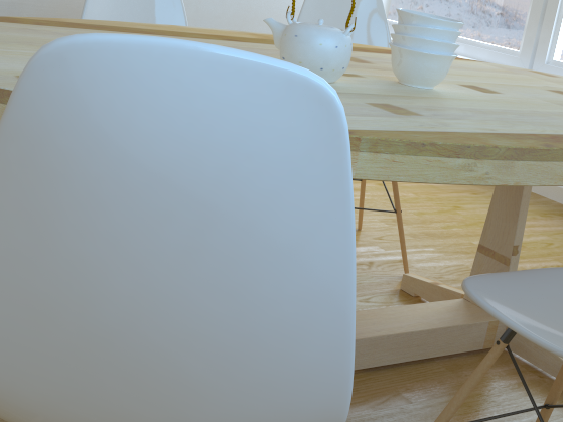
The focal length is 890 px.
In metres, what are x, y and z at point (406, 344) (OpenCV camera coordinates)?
(0.31, 0.33, 2.32)

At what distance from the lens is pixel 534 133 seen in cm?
164

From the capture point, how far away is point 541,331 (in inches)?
57.5

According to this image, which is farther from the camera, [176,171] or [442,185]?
[442,185]

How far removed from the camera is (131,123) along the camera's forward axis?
2.36ft

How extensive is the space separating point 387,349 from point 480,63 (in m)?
0.96

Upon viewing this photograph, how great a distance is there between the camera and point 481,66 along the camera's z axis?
8.65ft

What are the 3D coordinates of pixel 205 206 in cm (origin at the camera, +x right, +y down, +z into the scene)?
(-6, 0, 76)

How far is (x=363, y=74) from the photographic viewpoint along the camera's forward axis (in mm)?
2038

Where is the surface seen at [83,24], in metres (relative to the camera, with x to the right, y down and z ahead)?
(-0.47, -0.44, 2.06)

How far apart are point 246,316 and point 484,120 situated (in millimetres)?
984

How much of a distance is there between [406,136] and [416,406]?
95 centimetres

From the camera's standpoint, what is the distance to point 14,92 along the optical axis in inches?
28.1

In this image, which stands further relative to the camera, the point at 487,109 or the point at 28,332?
the point at 487,109

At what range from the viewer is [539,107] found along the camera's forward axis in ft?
6.54

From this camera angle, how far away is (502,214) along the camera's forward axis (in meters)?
2.49

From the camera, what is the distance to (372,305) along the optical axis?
8.83 ft

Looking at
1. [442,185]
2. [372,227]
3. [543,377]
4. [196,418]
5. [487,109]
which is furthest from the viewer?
[442,185]

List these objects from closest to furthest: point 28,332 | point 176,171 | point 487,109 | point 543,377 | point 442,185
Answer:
point 176,171
point 28,332
point 487,109
point 543,377
point 442,185

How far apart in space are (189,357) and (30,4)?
271 cm

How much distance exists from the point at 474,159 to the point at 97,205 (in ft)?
2.74

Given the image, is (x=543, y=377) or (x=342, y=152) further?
(x=543, y=377)

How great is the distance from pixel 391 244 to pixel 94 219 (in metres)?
2.58
